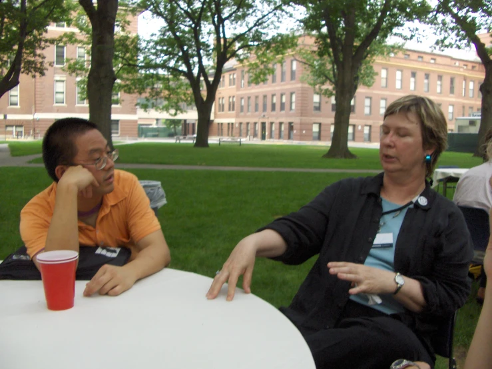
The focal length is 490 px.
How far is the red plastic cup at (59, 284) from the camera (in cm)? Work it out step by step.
Edge pixels: (56, 250), (56, 310)
Physical size: about 19.5 cm
Size in pixels = 310 - 250 = 60 px
Distance from the camera = focal length * physical size / size in pixels = 490 * 19.5 / 60 = 159.2 cm
